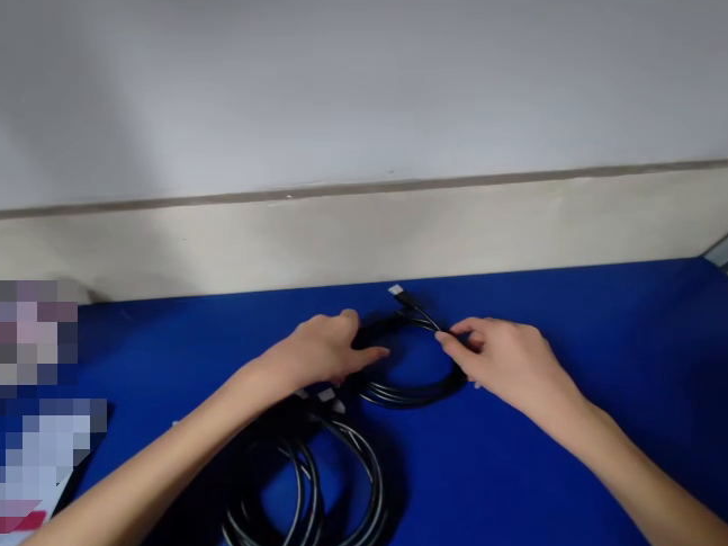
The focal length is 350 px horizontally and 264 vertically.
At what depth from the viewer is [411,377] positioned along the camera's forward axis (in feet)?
1.304

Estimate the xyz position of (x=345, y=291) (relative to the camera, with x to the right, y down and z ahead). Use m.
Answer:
(-0.026, 0.033, 0.459)

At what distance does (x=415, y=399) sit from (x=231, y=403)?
202mm

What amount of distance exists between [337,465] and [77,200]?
16.58 inches

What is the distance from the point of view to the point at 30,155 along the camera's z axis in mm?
286

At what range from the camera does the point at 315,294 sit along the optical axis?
45.6 cm

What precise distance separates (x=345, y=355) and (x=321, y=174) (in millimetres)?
232

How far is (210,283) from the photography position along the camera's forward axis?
44.5 cm

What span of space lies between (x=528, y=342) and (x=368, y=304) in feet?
0.588

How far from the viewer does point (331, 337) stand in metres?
0.303

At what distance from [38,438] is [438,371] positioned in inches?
16.78

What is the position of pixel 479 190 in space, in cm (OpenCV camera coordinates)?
(12.2, -11.6, 38.9)

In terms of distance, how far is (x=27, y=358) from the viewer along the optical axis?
358 mm

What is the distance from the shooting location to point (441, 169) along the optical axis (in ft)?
1.223

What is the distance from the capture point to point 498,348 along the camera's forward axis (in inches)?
13.14

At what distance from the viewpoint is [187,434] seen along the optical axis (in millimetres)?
223

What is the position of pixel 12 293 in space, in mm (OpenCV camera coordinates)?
(-380, 30, 348)
